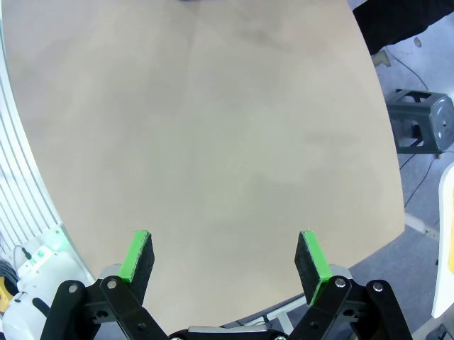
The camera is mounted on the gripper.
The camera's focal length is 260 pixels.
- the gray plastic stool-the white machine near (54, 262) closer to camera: The white machine
